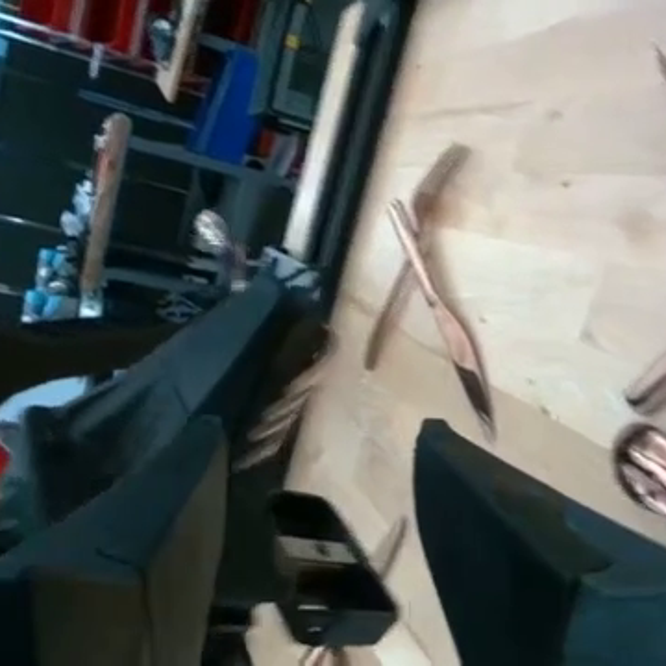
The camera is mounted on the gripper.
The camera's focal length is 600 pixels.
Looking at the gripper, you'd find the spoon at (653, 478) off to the right in this shot.
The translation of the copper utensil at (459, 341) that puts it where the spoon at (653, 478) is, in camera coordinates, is 42 millimetres right, 64 millimetres down and 153 millimetres back.
